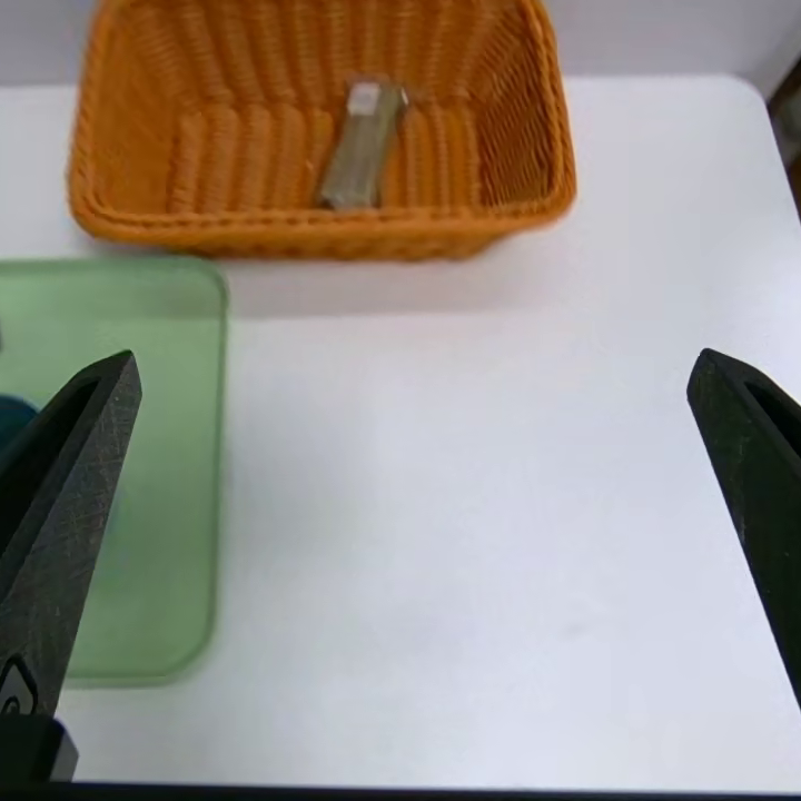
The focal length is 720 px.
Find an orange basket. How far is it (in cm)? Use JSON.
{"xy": [217, 76], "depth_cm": 52.1}
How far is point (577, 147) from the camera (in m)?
0.544
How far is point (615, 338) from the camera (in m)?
0.481
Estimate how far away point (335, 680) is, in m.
0.400
